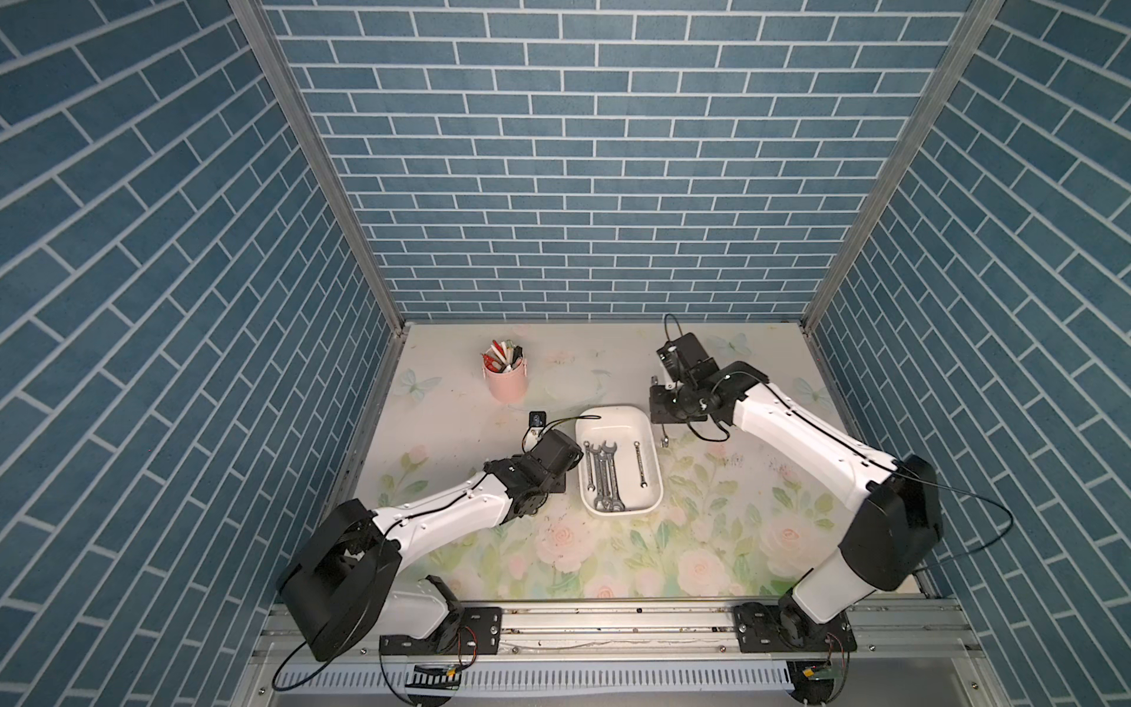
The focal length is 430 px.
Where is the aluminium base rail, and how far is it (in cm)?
(624, 626), 76.6 cm
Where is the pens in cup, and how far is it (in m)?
(504, 356), 1.031 m
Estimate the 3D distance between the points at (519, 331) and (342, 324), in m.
0.432
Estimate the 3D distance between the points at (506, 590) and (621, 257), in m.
0.785
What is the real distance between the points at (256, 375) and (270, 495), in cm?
21.6
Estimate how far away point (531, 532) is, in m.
0.865
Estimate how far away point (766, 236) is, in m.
1.058
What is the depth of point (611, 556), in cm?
83.6
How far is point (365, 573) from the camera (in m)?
0.417
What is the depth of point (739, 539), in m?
0.857
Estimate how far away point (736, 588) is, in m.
0.803
